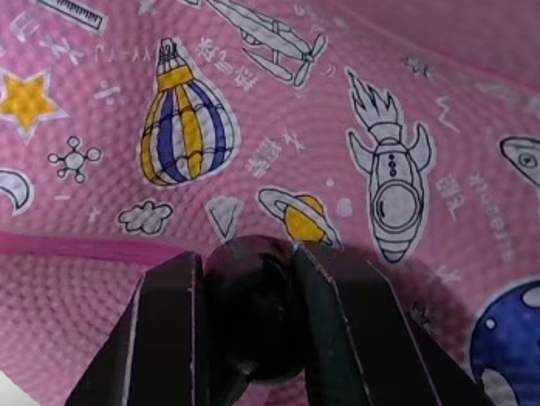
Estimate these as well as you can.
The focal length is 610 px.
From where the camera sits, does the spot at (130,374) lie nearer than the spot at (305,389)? Yes
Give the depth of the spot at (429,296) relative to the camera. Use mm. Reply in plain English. It's 89 mm away.
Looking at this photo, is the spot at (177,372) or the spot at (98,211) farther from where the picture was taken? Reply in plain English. the spot at (98,211)
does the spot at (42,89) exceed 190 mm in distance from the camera No
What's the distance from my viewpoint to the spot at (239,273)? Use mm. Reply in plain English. Around 98 mm.
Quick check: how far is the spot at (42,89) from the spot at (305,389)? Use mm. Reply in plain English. 64 mm
